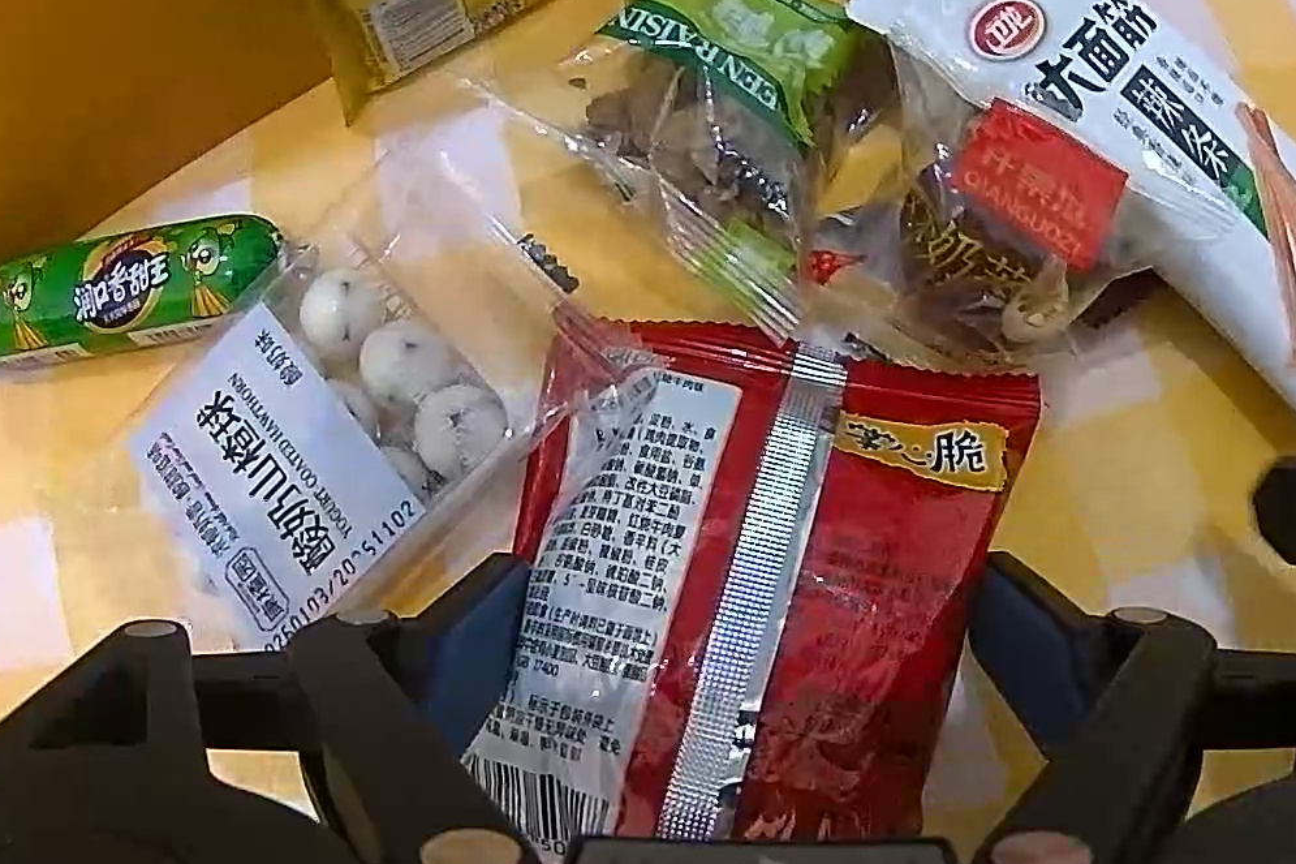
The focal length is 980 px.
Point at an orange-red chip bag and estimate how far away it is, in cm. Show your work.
Location: (744, 609)
Opposite edges: (534, 564), (960, 655)
Apparent size = √((960 - 534)² + (655 - 564)²) = 436 px
True size ≈ 6.3 cm
Distance = focal length · true size / apparent size = 980 · 6.3 / 436 = 14.2 cm
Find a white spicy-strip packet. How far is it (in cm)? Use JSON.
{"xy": [1012, 14], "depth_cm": 17.9}
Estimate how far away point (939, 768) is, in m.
0.157
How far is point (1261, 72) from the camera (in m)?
0.208
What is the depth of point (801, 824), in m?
0.123
